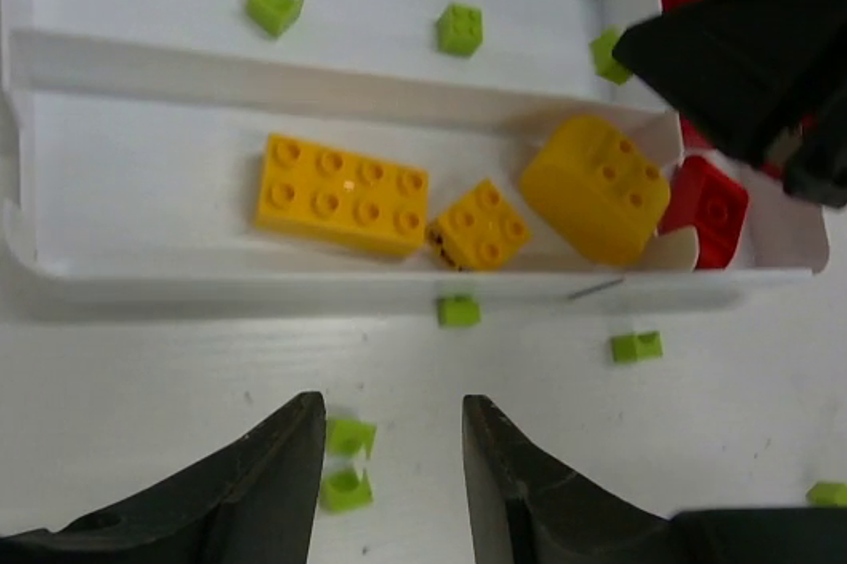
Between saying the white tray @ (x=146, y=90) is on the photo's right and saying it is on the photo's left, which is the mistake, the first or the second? The first
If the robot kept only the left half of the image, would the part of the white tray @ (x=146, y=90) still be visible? Yes
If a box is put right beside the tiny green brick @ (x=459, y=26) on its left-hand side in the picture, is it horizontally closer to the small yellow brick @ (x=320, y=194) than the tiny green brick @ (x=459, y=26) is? Yes
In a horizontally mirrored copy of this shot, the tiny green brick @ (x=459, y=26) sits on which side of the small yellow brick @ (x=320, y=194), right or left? Left
